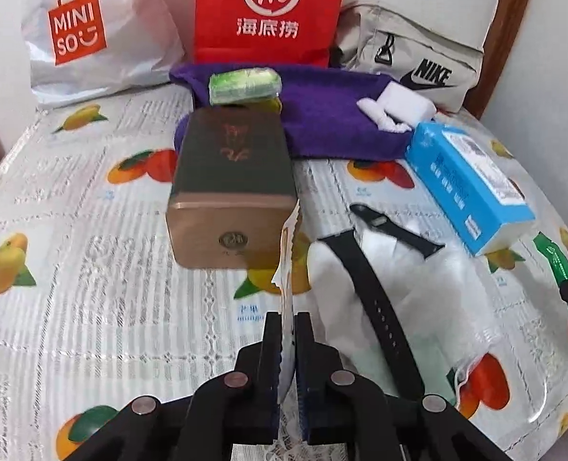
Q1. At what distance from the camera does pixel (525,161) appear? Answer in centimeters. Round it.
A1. 55 cm

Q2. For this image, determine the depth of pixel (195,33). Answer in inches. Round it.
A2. 15 in

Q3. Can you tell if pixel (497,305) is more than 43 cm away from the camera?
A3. no

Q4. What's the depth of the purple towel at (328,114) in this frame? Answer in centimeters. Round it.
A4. 38 cm

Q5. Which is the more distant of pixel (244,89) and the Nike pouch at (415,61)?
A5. the Nike pouch at (415,61)

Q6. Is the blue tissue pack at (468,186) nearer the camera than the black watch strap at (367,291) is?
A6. no

